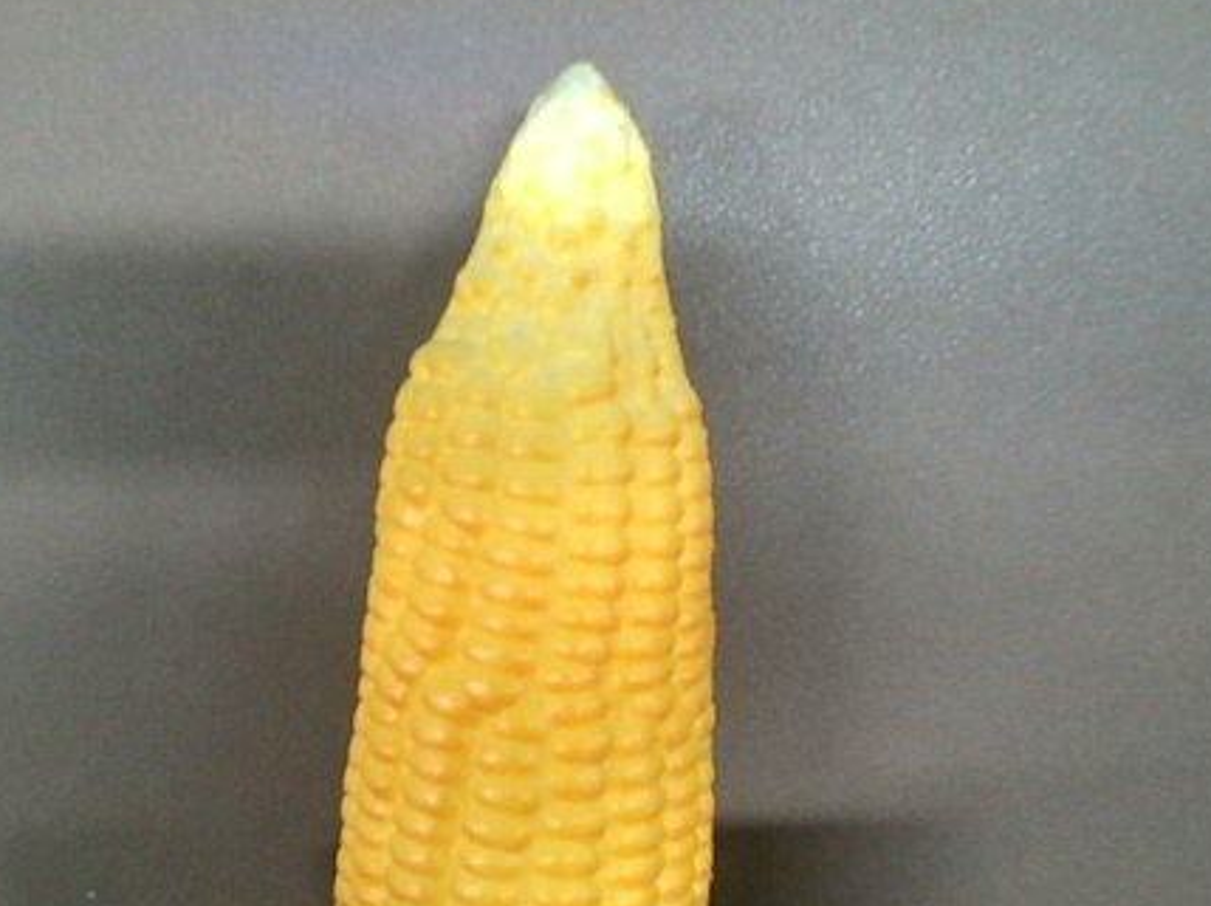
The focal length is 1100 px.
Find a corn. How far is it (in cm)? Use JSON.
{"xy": [526, 721], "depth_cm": 12.1}
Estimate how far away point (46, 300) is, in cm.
14.5
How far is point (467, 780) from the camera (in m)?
0.122
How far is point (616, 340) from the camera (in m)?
0.121
